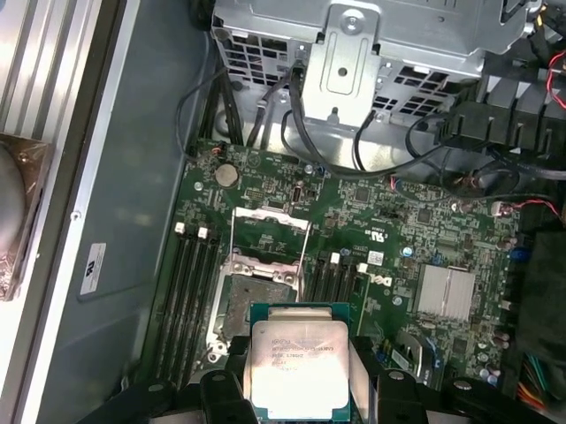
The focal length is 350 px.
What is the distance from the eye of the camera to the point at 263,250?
0.314 meters

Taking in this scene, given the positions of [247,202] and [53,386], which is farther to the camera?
[247,202]

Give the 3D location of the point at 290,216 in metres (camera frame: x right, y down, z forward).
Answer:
(0.009, 0.001, 0.315)

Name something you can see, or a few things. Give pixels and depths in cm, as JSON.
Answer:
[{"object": "cpu", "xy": [296, 353], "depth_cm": 15.4}, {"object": "board", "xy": [399, 221], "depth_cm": 31.3}]

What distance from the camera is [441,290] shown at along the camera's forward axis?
0.298m

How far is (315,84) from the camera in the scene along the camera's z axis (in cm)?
23.9

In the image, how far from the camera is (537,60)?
236 millimetres

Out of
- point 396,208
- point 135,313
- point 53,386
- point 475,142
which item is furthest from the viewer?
point 396,208

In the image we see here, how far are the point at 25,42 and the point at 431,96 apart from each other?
0.402 m

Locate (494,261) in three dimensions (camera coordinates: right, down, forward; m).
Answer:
(0.190, 0.041, 0.309)

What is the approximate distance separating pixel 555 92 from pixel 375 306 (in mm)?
208

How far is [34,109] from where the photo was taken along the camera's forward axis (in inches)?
13.90

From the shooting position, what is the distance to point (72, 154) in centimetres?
16.9

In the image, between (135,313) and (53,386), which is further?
(135,313)

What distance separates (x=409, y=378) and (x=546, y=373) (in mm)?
242

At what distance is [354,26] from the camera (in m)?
0.242

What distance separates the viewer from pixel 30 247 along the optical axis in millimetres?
341

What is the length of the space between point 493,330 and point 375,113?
222 millimetres
